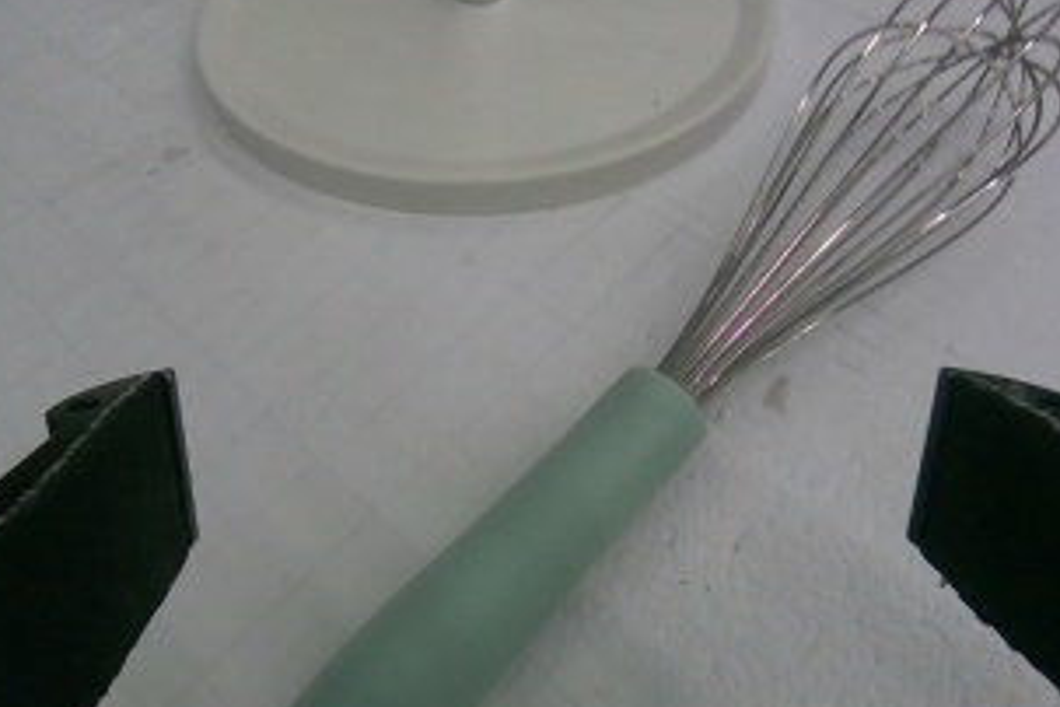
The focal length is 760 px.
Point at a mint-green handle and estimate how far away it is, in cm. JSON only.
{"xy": [404, 680], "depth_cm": 12.9}
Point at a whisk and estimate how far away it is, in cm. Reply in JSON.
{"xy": [935, 99], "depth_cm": 24.0}
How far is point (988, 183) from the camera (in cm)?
21.6
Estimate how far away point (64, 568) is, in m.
0.07
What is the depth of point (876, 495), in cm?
16.5
